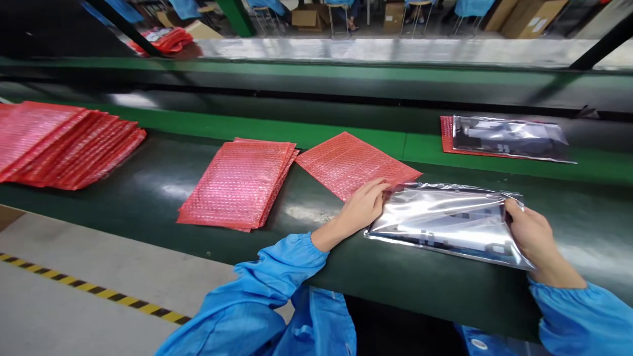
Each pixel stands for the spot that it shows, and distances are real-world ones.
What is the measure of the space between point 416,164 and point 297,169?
0.317 meters

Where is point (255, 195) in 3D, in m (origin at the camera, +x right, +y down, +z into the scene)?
(-0.134, 0.051, 0.414)

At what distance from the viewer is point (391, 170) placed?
1.272 feet

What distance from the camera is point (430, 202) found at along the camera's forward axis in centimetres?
30.6

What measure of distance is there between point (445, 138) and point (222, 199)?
60.7 centimetres

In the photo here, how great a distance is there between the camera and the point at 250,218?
387mm

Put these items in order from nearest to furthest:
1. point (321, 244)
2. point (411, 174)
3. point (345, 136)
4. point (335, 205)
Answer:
1. point (321, 244)
2. point (411, 174)
3. point (335, 205)
4. point (345, 136)

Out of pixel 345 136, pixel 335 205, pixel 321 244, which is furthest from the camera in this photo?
pixel 345 136

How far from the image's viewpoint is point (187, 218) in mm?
432

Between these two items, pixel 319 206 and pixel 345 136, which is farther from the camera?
pixel 345 136

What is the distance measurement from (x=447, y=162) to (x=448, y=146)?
71mm

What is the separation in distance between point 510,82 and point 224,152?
105.1 centimetres

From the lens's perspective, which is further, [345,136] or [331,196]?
[345,136]

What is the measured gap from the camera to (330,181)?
0.420 m

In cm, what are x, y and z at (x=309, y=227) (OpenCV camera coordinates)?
(-1.2, 14.5, 38.2)

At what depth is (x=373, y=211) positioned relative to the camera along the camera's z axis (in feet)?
1.043

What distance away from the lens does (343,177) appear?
16.40 inches

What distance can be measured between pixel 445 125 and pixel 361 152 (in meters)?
0.286

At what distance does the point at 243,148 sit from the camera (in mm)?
491

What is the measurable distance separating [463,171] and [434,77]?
0.618 m

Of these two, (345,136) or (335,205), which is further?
(345,136)

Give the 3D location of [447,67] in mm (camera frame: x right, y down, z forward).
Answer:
(537, -606, 583)

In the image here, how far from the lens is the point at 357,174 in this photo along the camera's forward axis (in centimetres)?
41.2
